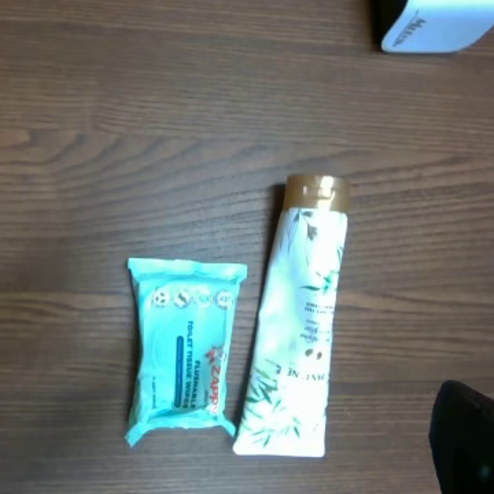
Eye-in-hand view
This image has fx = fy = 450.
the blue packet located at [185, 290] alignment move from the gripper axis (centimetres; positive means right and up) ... (-0.3, -9.5)
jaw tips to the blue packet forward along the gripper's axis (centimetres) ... 20.3
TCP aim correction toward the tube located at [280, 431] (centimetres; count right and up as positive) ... (6.5, -18.8)
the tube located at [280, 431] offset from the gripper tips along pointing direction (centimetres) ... 16.0
